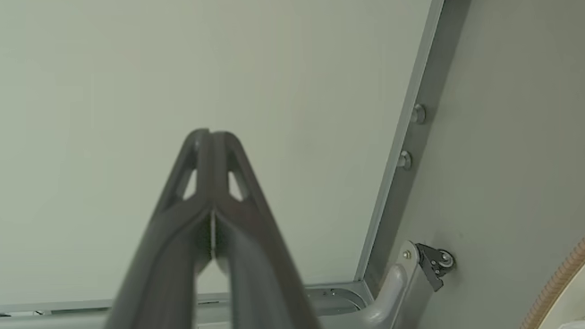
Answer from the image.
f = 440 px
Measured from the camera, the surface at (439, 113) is 33 inches away.
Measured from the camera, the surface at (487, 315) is 30 inches away.
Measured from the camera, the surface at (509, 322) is 29 inches away.
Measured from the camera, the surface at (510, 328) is 29 inches away.
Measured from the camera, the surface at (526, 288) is 27 inches away.
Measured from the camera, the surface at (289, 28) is 26 inches away.
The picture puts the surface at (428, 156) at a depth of 35 inches.
